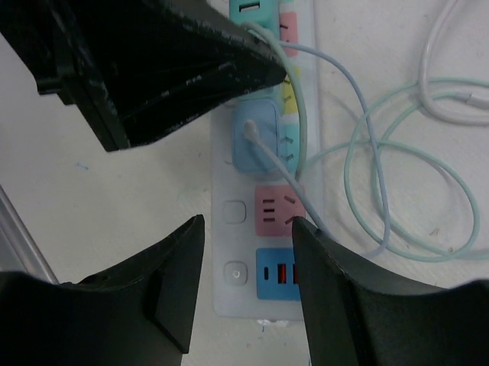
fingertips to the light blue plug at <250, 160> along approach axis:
3.7 centimetres.
